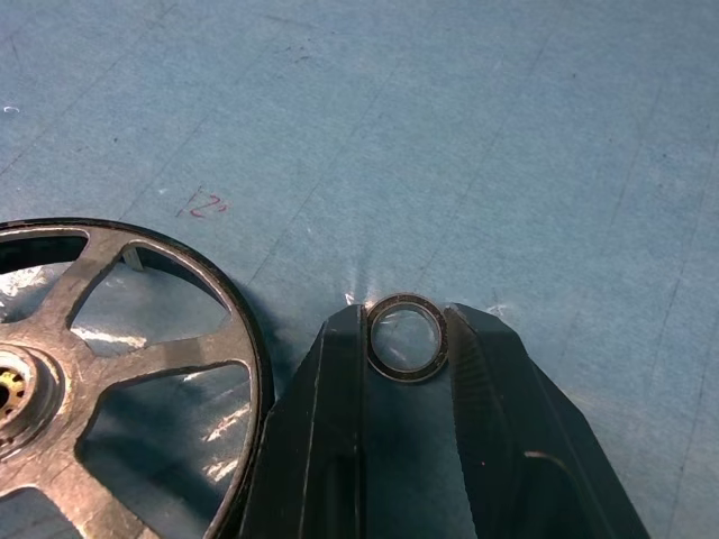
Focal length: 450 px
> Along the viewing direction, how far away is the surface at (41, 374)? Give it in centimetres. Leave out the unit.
8.1
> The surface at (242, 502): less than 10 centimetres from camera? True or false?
true
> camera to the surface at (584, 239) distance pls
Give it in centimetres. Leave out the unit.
12.1
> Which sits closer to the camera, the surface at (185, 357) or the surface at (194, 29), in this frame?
surface at (185, 357)
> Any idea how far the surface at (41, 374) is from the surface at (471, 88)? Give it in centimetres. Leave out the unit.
14.1
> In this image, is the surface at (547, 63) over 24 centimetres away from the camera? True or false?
false
